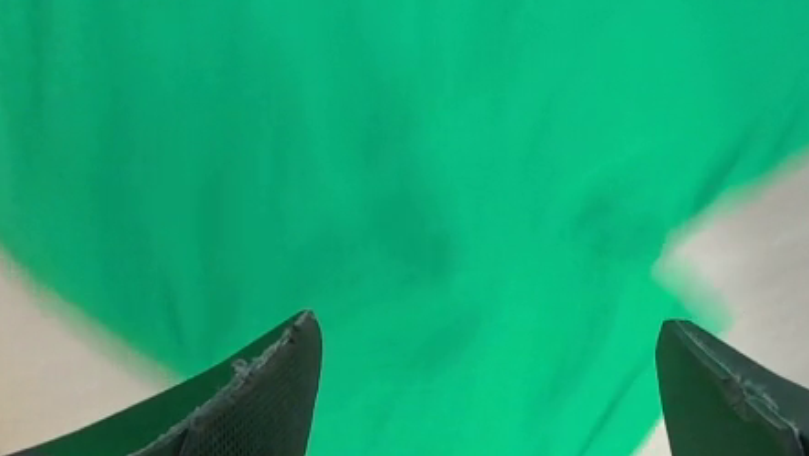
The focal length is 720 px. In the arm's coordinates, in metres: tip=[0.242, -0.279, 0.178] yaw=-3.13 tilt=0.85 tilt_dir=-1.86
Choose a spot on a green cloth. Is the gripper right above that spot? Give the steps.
Green cloth: pixel (401, 70)
Where the gripper would land: (377, 265)
Gap right in the image: about 0.010 m
Gap up in the image: about 0.079 m
Image right, in the arm's axes = (cos(yaw), sin(yaw)) = (cos(-3.13), sin(-3.13)) = (-1.000, -0.012)
Image up, in the arm's axes = (-sin(yaw), cos(yaw)) = (0.012, -1.000)
Move = gap right * image right + gap up * image up = 0.010 * (-1.000, -0.012) + 0.079 * (0.012, -1.000) = (-0.009, -0.079) m
Target = tip + move = (0.242, -0.279) + (-0.009, -0.079) = (0.233, -0.358) m
Distance to move = sqrt((-0.009)^2 + (-0.079)^2) = 0.080 m
Lined up (within 0.02 m)? 0.080 >= 0.02, so no
